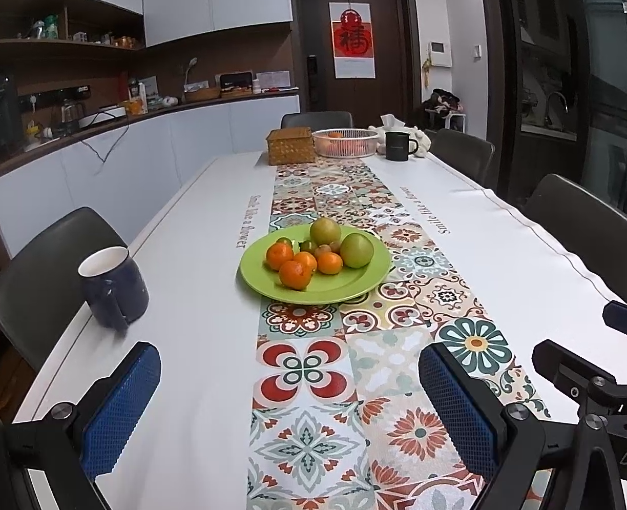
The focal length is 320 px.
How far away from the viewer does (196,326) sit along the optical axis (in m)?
0.364

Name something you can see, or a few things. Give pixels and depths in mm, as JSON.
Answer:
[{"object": "white basket", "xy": [347, 143], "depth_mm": 1034}, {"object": "dark blue mug", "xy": [113, 286], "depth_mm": 330}, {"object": "black mug", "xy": [398, 147], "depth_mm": 1005}, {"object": "green plate", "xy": [360, 285], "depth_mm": 399}, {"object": "woven box", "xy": [291, 145], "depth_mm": 1007}]

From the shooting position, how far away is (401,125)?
3.716ft

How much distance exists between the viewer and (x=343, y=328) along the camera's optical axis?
35.6cm

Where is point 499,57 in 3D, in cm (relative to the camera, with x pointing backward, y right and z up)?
(-144.7, 120.9, 123.5)

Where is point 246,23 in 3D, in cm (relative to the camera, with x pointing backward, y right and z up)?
(-158.0, -39.8, 147.5)

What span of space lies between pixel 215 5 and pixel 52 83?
112.1 centimetres

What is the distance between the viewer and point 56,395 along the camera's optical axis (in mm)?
247

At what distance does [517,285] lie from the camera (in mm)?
401

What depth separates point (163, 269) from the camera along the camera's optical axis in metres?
0.483

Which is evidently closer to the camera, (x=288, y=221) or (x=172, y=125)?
(x=288, y=221)

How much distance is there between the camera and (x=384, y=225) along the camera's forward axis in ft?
1.930

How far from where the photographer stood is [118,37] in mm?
1544

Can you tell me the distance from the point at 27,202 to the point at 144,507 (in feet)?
3.266

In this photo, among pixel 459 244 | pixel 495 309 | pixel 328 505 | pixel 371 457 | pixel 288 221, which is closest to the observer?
pixel 328 505

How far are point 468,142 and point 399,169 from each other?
10.96 inches

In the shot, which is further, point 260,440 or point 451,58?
point 451,58

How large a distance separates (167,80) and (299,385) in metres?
2.443
